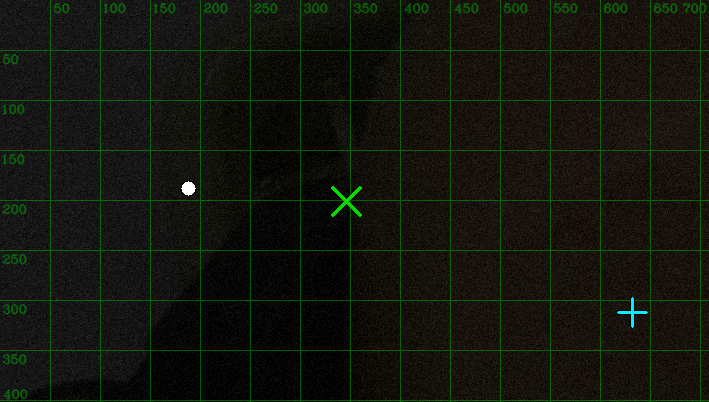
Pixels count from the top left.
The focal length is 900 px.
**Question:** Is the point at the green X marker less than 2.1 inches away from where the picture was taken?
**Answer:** no

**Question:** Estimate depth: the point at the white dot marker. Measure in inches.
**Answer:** around 5.1 inches

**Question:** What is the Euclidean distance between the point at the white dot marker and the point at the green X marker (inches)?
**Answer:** around 1.6 inches

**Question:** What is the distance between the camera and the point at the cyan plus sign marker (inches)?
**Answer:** around 2.9 inches

